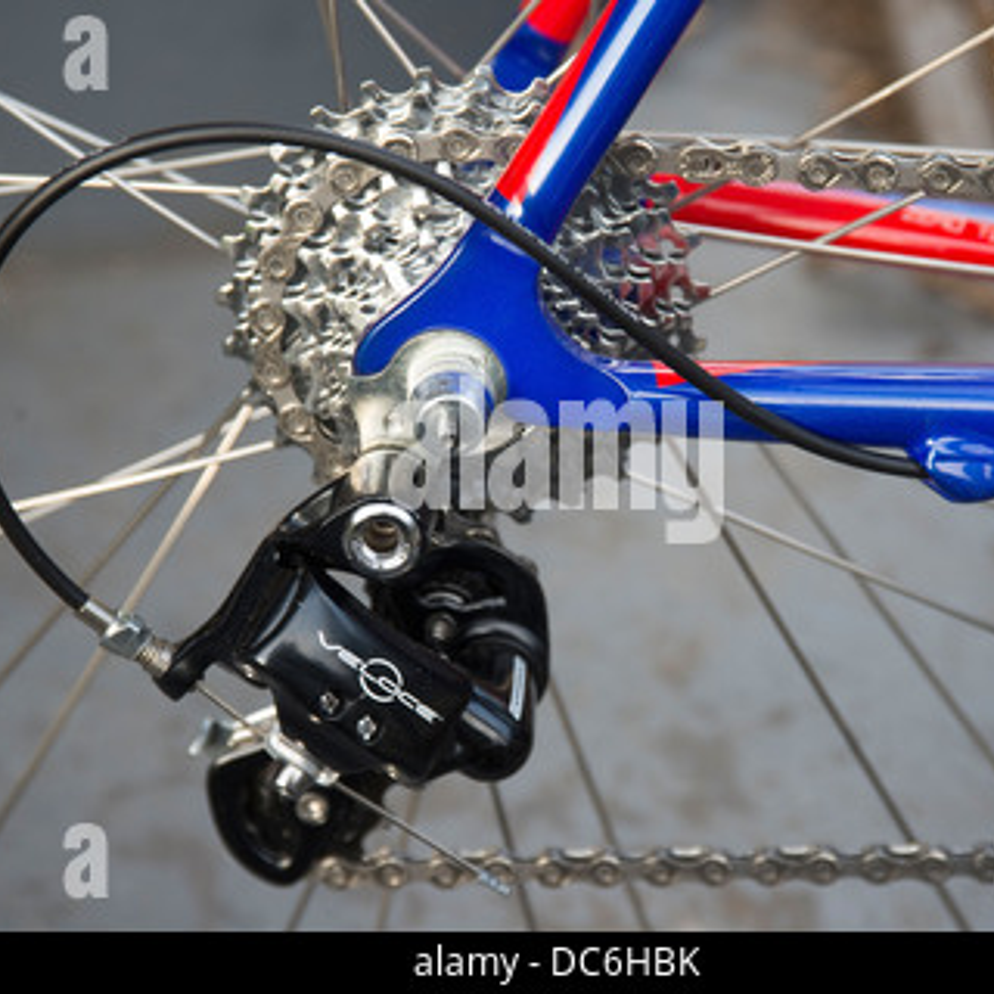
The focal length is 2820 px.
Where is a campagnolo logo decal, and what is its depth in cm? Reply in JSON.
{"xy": [380, 681], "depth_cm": 56.4}
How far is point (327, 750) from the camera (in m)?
0.57
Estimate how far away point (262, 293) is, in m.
0.59
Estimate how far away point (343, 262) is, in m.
0.58
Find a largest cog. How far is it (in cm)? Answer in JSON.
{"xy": [402, 234], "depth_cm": 58.5}
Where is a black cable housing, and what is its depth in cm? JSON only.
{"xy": [399, 169], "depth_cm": 52.8}
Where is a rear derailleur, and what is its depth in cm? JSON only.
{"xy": [364, 672], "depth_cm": 56.2}
